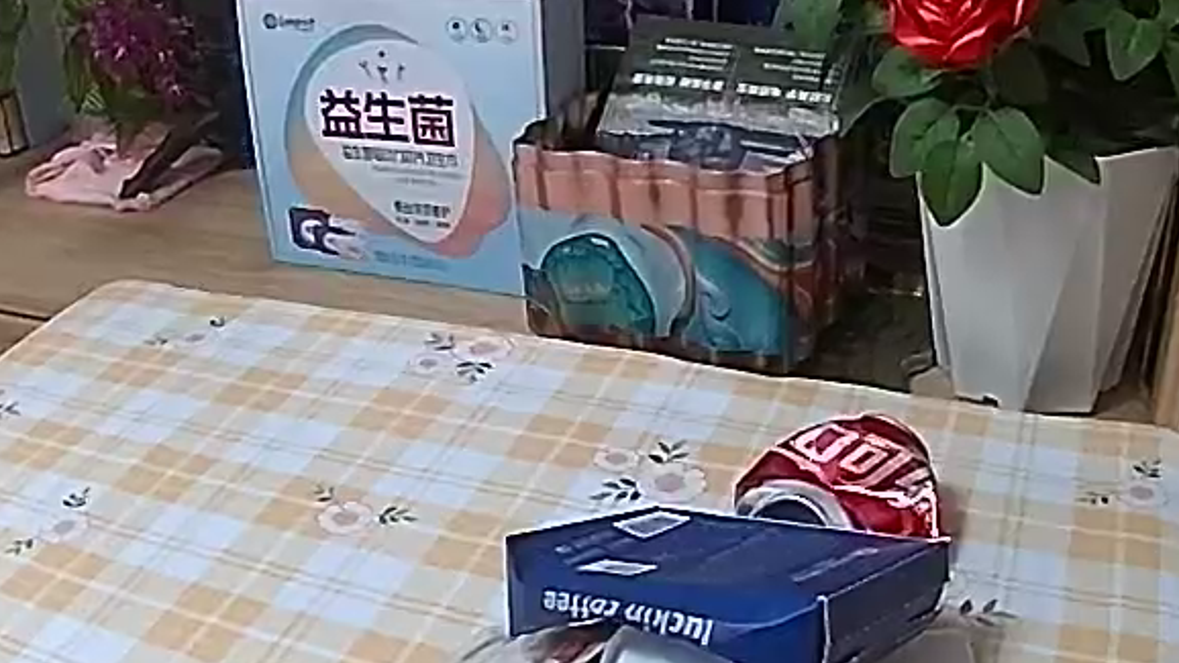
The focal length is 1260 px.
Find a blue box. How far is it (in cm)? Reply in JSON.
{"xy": [794, 600], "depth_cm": 44.4}
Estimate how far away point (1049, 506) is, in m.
0.671
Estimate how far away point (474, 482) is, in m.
0.682
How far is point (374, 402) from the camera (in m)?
0.751
